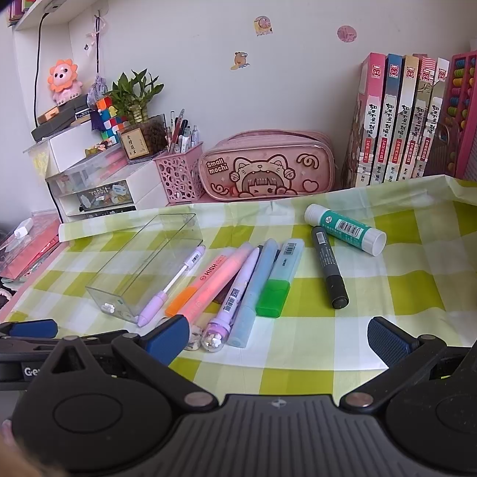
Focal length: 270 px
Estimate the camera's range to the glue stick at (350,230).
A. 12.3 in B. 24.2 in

A

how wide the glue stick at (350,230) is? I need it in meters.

0.028 m

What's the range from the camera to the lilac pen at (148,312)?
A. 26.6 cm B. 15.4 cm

A

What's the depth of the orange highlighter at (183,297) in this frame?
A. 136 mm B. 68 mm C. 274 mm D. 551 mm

C

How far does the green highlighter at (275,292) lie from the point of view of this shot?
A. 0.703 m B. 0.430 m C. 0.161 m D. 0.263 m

D

